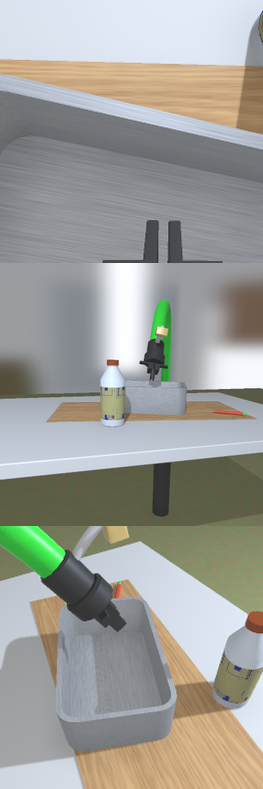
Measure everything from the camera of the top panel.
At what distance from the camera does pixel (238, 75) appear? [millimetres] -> 255 mm.
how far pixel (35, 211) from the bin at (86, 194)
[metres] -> 0.033 m.
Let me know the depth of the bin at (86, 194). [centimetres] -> 21.9 cm.
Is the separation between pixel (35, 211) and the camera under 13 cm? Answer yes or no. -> No.
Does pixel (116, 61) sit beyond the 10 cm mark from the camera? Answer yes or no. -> Yes.
